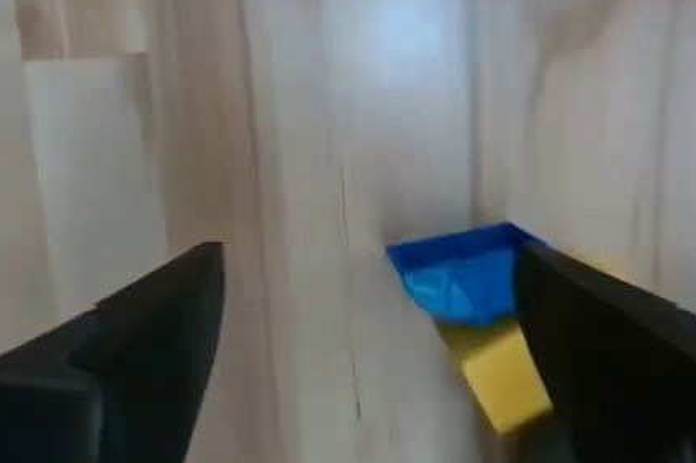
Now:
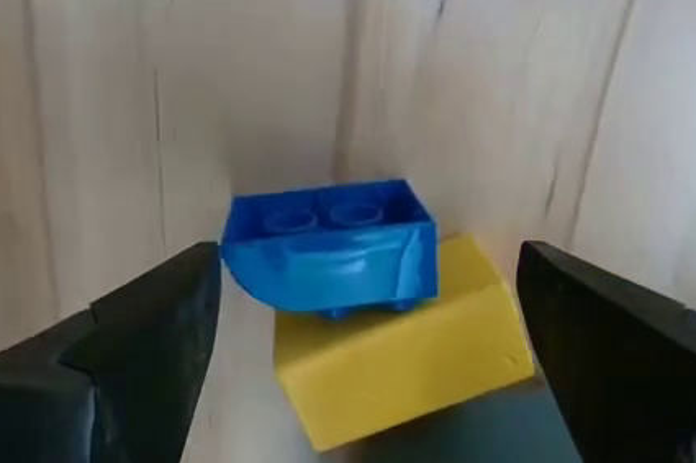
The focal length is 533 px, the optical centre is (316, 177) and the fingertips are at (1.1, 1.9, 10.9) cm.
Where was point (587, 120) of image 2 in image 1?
[653, 162]
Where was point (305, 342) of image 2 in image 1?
[472, 342]
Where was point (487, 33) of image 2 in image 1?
[567, 114]
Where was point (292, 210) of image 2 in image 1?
[438, 248]
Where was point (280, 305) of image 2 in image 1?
[442, 314]
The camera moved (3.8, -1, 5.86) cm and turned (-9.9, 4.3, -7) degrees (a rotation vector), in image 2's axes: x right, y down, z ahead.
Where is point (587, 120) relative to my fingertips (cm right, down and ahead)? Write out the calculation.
Match in image 1: (653, 162)
Lens distortion: small, but there's too little parallax to triangulate reliably
Estimated depth ≈ 14.4 cm
Right of the camera = (x − centre x) × depth ÷ focal length = (587 − 316) × 14.4 ÷ 533 = 7.3 cm
Down from the camera = (y − centre y) × depth ÷ focal length = (120 − 177) × 14.4 ÷ 533 = -1.5 cm
Offset = (right, down, depth) − fingertips = (7.3, -1.5, 14.4) − (1.1, 1.9, 10.9) = (6.2, -3.4, 3.5) cm
Would closing now pinch that exact spot? no
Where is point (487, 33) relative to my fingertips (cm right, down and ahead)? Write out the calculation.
Match in image 1: (567, 114)
Lens distortion: small
With the camera's turn undone = (567, 114) rotated by (9.9, -4.3, 7) degrees = (538, 51)
Parallax in x = 538 − 487 = 51 px
Pixels from centre = 538 − 316 = 222 px
Depth = (focal length × move right − pixels from centre × move ahead) ÷ parallax = (533 × 3.8 − 222 × 5.86) ÷ 51 = (2025.4 − 1300.92) ÷ 51 = 724.48 ÷ 51 = 14.2 cm
Right of the camera = (x − centre x) × depth ÷ focal length = (487 − 316) × 14.2 ÷ 533 = 4.6 cm
Down from the camera = (y − centre y) × depth ÷ focal length = (33 − 177) × 14.2 ÷ 533 = -3.8 cm
Offset = (right, down, depth) − fingertips = (4.6, -3.8, 14.2) − (1.1, 1.9, 10.9) = (3.5, -5.7, 3.3) cm
Would closing now pinch that exact spot? no
